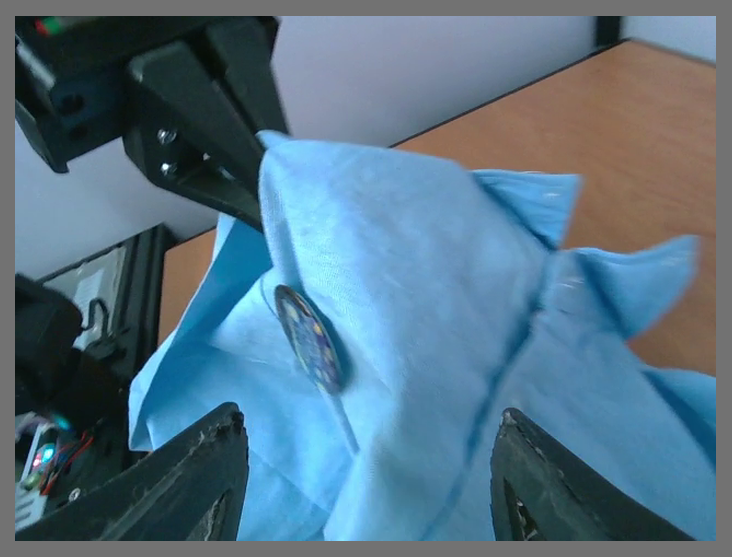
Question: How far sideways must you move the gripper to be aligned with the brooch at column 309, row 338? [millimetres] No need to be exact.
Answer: left 22

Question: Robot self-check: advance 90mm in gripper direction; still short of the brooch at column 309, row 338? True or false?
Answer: False.

